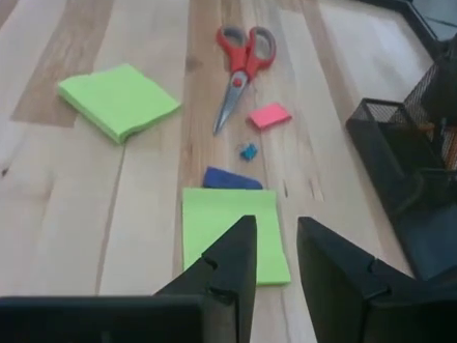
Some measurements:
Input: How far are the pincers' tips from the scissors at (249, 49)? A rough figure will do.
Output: Approximately 0.33 m
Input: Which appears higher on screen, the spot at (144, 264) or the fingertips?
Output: The fingertips
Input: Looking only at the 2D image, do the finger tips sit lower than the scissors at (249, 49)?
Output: Yes
